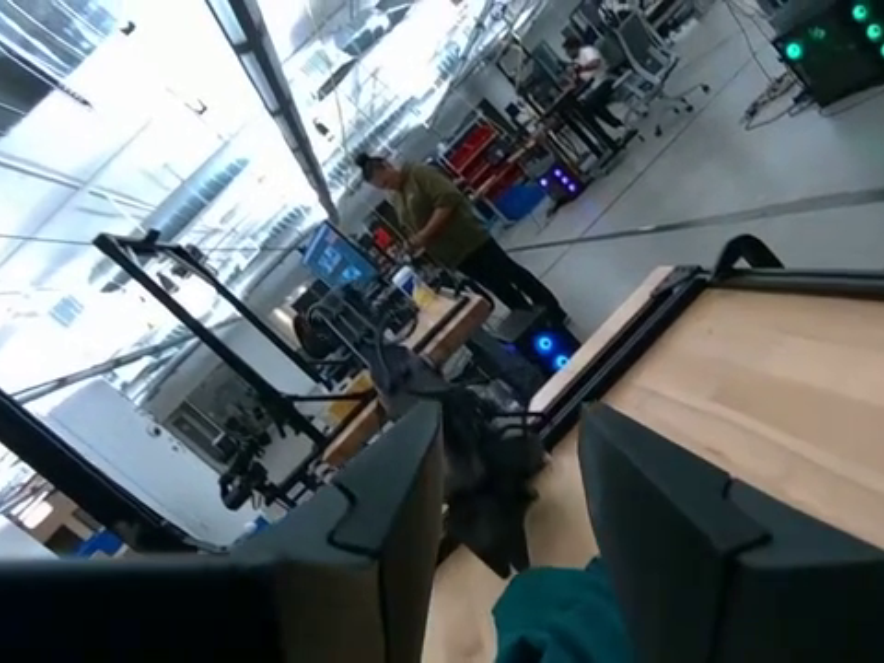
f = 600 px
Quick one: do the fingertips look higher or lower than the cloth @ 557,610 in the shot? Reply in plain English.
The fingertips are higher in the shot.

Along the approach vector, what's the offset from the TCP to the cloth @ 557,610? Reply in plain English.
Counting only the direction the gripper points, the cloth @ 557,610 is ahead of the jaw tips by 10.7 in.

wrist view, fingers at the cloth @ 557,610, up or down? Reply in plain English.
To point straight at the cloth @ 557,610, the robot's hand shifts in its camera picture down.

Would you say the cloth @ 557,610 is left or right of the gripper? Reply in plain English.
In the photo, the cloth @ 557,610 is found to the right of the gripper.

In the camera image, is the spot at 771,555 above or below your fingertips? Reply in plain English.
In the camera image, the spot at 771,555 is below the fingertips.

